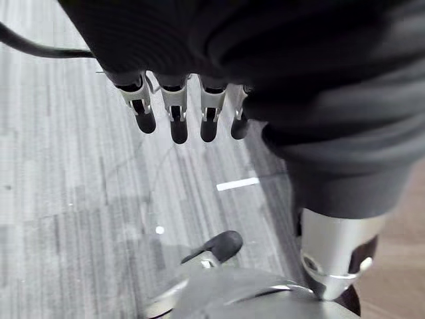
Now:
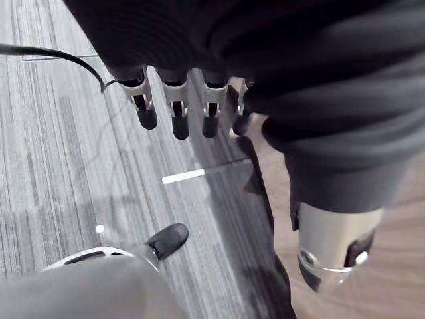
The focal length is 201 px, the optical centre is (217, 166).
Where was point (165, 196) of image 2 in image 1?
[219, 203]
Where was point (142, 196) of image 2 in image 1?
[198, 201]
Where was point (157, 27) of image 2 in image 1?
on the gripper
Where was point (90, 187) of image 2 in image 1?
[152, 190]
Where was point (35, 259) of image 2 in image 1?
[105, 254]
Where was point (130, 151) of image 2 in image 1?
[187, 157]
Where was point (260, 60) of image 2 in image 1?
on the gripper
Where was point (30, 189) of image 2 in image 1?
[101, 189]
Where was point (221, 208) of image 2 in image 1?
[275, 218]
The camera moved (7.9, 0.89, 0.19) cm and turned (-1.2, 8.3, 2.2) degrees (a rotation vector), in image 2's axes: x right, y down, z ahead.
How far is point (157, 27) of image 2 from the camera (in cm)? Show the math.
Match in image 1: it moves with the camera, so can't triangulate
Estimated depth: about 6.4 cm
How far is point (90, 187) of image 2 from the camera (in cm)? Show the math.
Match in image 1: (152, 190)
Lens distortion: small
Corrected for the turn = (152, 190) rotated by (1.2, -8.3, -2.2) degrees = (119, 190)
Shift in x = 119 - 90 = 29 px
Pixels from centre = 119 - 217 = -98 px
Depth = (focal length * move right - pixels from centre * move ahead) / shift = (201 * 7.9 - (-98) * 0.19) / 29 = (1587.9 - (-18.62)) / 29 = 1606.52 / 29 = 55.4 cm
